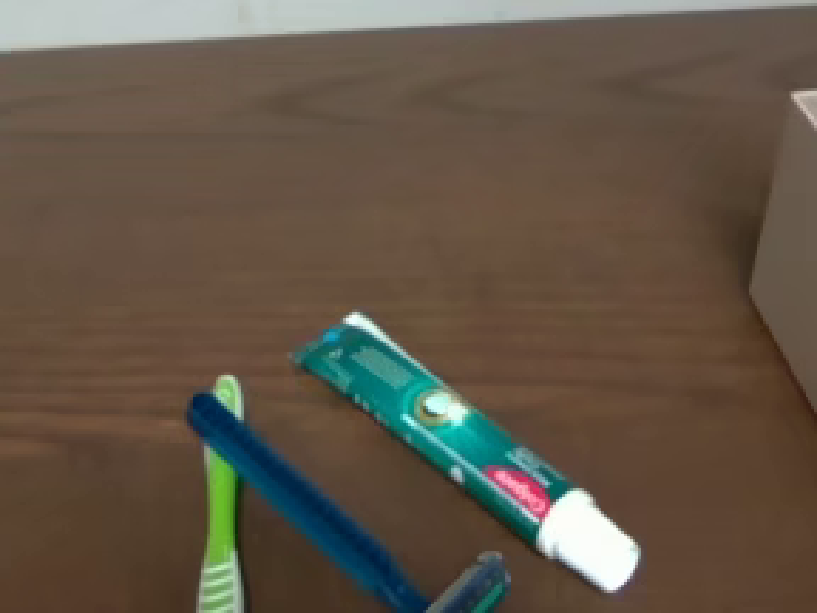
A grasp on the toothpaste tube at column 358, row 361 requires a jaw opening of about 0.8 in.
